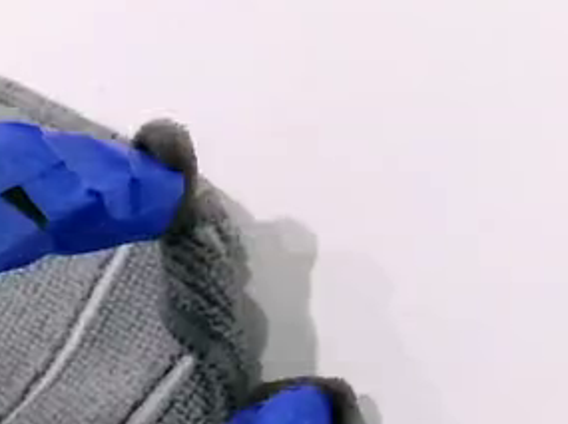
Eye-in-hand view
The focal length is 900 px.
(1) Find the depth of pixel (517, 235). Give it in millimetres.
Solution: roughly 143 millimetres
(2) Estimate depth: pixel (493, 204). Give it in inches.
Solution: roughly 6 inches
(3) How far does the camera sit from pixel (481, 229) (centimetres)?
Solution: roughly 15 centimetres
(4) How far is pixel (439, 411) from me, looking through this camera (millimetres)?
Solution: roughly 141 millimetres
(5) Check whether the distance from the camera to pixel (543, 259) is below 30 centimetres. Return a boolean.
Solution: true
